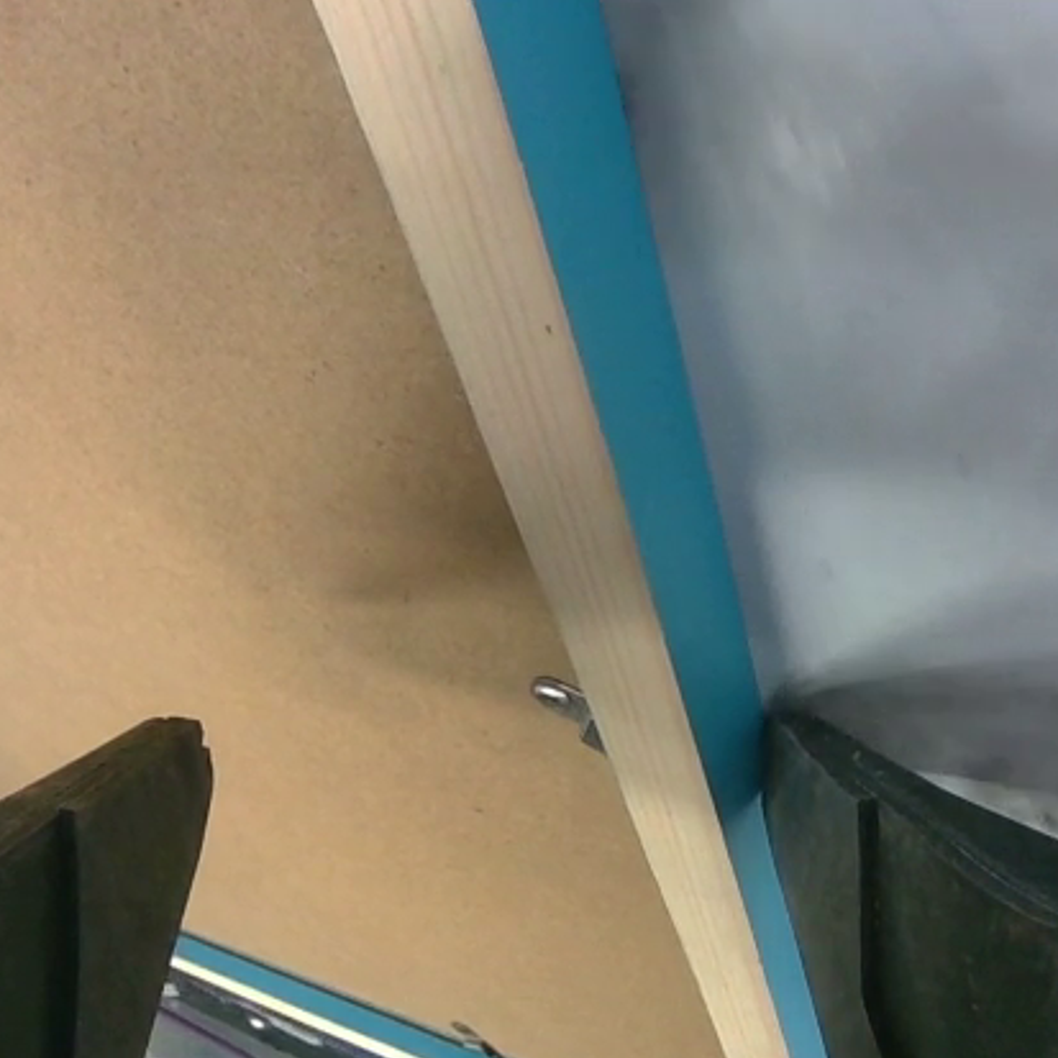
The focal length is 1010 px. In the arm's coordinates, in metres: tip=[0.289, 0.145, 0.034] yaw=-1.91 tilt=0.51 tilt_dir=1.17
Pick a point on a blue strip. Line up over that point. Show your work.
Blue strip: pixel (544, 26)
Where the gripper would land: (530, 665)
Gap right in the image ≈ 0.003 m
Gap up in the image ≈ 0.093 m
Image right, in the arm's axes = (cos(yaw), sin(yaw)) = (cos(-1.91), sin(-1.91)) = (-0.333, -0.943)
Image up, in the arm's axes = (-sin(yaw), cos(yaw)) = (0.943, -0.333)
Move = gap right · image right + gap up · image up = 0.003 · (-0.333, -0.943) + 0.093 · (0.943, -0.333) = (0.087, -0.034) m
Goal = tip + move = (0.289, 0.145) + (0.087, -0.034) = (0.376, 0.111) m
Length of the move = √(0.087² + (-0.034)²) = 0.093 m
Lined up before the move (within 0.02 m)? 0.093 ≥ 0.02, so no
